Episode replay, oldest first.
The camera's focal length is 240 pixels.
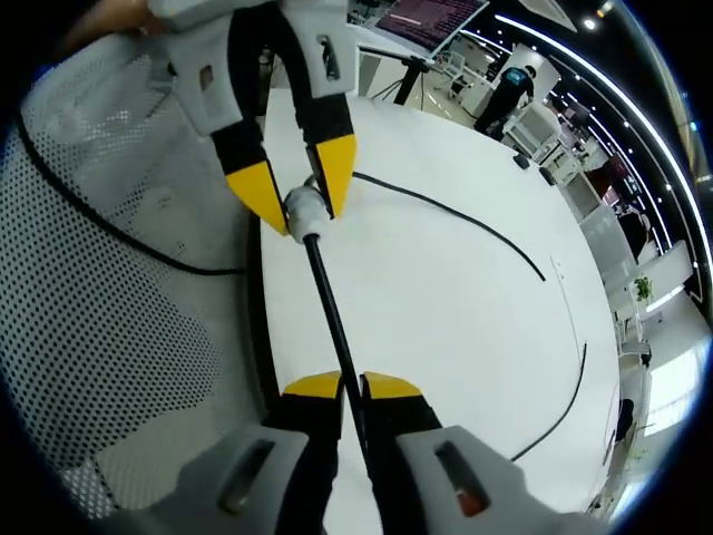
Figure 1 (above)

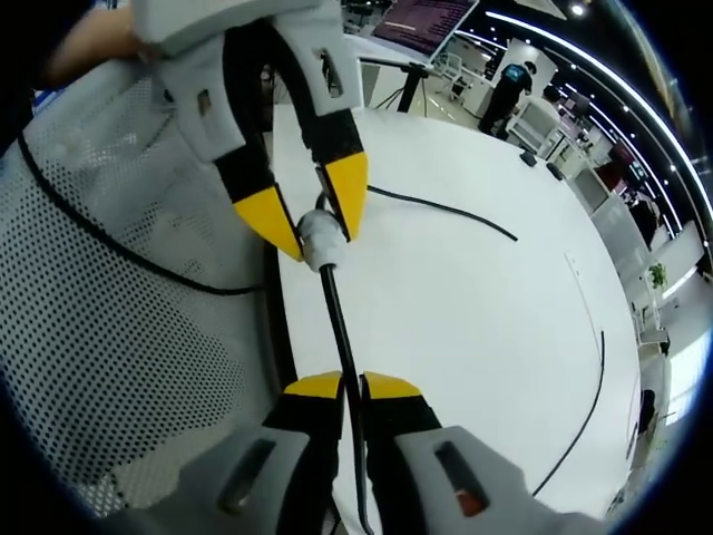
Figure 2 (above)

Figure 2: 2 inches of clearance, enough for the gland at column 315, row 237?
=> Yep.
